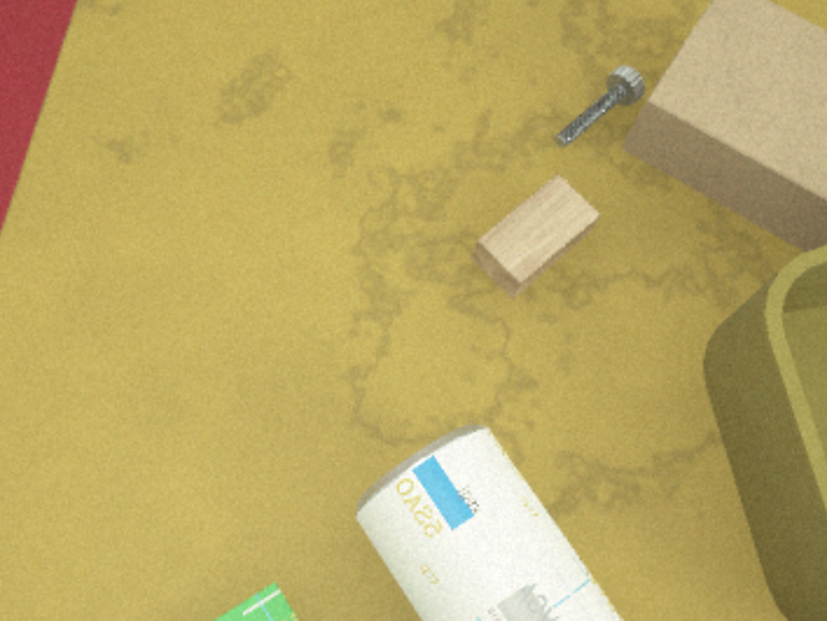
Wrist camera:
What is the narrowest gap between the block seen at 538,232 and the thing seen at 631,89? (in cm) 2.1
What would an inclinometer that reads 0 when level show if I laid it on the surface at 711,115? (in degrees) 0
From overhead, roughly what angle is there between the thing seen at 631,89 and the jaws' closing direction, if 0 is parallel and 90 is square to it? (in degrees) 42
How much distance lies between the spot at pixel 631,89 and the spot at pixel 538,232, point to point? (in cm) 9.5
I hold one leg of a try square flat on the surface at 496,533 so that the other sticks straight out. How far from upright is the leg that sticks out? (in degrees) 8
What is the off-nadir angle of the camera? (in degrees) 22
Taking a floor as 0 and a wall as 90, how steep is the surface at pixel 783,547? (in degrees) 90
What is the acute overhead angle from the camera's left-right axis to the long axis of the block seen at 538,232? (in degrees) 43
